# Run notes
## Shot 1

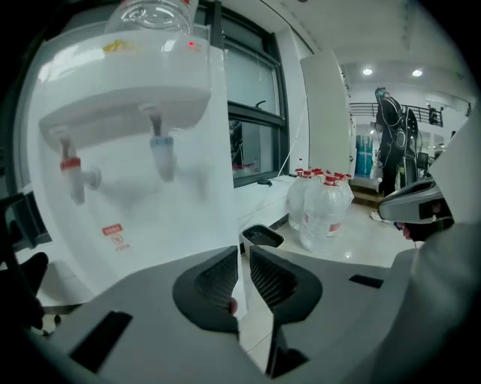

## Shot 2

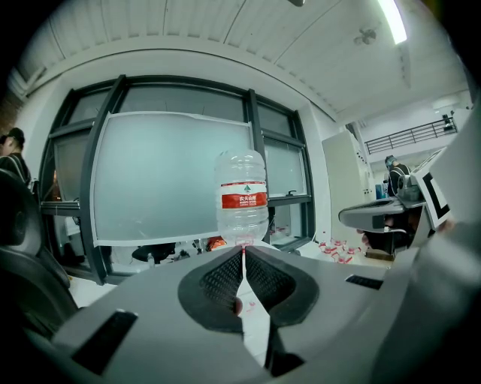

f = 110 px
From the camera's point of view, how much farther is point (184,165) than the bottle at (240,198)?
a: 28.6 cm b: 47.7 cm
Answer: b
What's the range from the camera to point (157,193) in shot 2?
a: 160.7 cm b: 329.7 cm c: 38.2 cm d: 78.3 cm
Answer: d
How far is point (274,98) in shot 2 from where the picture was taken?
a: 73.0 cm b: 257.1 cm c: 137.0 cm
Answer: c
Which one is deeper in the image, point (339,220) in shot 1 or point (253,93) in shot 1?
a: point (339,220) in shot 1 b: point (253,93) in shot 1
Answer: b
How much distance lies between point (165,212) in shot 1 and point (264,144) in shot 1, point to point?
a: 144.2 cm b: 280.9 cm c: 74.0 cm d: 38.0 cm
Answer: a
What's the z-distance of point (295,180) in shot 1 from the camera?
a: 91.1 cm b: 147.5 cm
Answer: a
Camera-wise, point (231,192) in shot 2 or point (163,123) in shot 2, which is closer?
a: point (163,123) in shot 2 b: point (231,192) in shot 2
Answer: b
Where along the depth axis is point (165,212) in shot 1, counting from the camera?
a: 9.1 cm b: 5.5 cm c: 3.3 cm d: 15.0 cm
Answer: d
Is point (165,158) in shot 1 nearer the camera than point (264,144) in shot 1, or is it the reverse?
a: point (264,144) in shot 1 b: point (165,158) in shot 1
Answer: b
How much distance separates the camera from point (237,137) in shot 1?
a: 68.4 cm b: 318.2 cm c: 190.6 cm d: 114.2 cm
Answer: d
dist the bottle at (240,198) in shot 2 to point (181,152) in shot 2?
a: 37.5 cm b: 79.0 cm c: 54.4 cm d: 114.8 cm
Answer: b
